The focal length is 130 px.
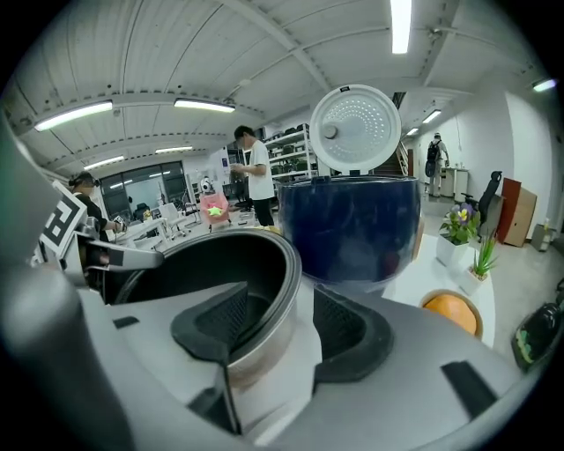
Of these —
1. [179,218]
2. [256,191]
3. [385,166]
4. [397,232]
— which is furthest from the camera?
[385,166]

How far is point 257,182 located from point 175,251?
1330mm

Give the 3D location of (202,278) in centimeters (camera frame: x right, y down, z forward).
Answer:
(-11.9, 8.8, 17.3)

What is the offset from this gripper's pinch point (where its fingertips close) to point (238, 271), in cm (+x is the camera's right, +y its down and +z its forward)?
(-5.7, 2.3, 7.7)

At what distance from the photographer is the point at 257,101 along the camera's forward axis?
246.9 cm

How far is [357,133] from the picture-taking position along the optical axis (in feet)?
1.008

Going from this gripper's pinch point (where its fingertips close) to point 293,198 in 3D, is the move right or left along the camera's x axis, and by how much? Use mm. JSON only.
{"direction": "right", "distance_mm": 23}

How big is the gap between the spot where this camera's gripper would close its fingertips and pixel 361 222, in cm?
12.0

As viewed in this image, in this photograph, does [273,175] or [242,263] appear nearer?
[242,263]

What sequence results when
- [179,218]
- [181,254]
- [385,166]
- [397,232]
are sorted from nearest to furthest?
[397,232], [181,254], [179,218], [385,166]

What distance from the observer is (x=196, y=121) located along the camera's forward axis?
2626 mm

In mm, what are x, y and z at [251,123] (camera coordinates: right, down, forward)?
(-944, -3040, 3596)

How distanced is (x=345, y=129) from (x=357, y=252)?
36.1cm

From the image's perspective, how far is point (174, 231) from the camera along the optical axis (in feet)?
10.022

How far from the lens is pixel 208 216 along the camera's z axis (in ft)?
8.816

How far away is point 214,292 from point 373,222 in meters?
0.172

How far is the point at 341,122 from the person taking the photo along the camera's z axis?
1.056ft

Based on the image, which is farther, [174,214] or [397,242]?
[174,214]

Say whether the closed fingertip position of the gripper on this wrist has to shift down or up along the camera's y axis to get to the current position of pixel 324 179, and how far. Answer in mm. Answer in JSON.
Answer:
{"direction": "up", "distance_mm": 104}

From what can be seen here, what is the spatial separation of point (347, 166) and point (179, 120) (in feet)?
13.060

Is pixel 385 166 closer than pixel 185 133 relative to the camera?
No

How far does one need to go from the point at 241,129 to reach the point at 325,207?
154.5 centimetres

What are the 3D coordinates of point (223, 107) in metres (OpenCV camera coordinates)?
(-1.081, -2.107, 1.906)

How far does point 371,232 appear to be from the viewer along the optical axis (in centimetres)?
14.4

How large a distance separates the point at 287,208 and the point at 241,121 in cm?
442.2

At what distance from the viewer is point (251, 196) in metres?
1.496

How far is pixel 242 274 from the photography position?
0.181m
